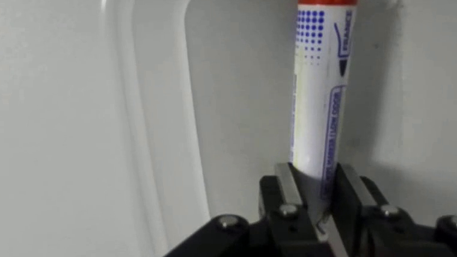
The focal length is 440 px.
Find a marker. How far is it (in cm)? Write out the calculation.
Location: (321, 83)
Edge pixels: (292, 100), (344, 104)
Size in the image = sqrt((344 - 292)^2 + (104 - 100)^2) = 52 px
True size: about 1.8 cm
Depth = focal length * true size / size in the image = 440 * 1.8 / 52 = 15.2 cm
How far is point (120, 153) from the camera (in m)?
0.184
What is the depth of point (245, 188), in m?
0.191
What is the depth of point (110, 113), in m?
0.179
